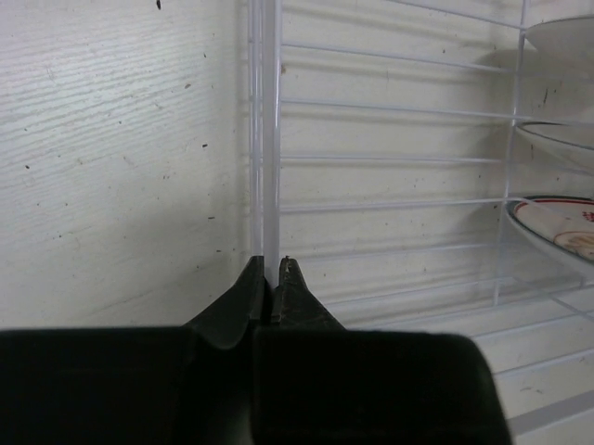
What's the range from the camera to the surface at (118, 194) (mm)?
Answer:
It's about 193 mm away.
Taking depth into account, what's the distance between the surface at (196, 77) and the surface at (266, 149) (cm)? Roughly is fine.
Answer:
Looks like 5 cm.
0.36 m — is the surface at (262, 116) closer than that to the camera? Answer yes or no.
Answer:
Yes.
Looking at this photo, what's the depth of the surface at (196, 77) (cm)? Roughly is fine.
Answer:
Roughly 20 cm.
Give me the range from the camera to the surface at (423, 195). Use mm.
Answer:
Close to 269 mm.
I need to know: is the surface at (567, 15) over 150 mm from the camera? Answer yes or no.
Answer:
Yes.
